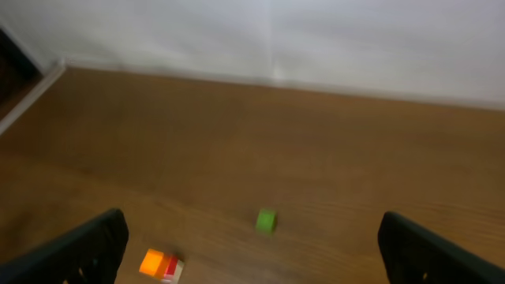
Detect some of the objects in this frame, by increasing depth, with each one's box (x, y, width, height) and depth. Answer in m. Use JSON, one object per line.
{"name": "orange cube", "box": [139, 248, 31, 32], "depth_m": 0.383}
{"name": "green cube", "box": [256, 209, 20, 25], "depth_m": 0.424}

